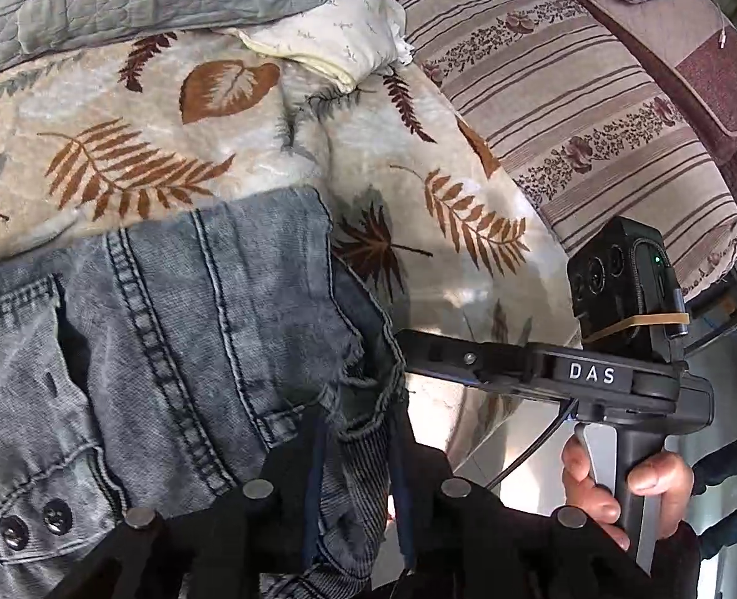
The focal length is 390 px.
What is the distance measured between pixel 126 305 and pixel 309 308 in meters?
0.079

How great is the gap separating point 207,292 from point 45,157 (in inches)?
9.77

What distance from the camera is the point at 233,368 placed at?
5.49 inches

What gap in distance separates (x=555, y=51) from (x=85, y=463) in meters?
0.746

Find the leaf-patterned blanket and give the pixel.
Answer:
[41, 138]

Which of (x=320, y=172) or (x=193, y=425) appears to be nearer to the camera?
(x=193, y=425)

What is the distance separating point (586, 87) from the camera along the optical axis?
18.70 inches

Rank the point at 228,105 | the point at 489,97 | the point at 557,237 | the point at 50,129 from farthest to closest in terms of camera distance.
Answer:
the point at 489,97 > the point at 557,237 > the point at 228,105 > the point at 50,129

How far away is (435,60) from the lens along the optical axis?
1.904 feet

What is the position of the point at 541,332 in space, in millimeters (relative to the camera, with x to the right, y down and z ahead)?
(189, 34, 388)

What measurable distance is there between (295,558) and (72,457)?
111 millimetres

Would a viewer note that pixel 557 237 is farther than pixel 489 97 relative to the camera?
No

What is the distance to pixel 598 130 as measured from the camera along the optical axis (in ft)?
1.544

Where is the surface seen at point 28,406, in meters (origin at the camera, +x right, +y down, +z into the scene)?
(-0.132, 0.040, 0.101)

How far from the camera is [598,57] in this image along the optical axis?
46.6 centimetres

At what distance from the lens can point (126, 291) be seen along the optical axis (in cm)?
13.3

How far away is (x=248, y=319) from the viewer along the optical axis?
0.489 ft

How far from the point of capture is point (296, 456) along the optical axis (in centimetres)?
8.6

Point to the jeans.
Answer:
(135, 338)
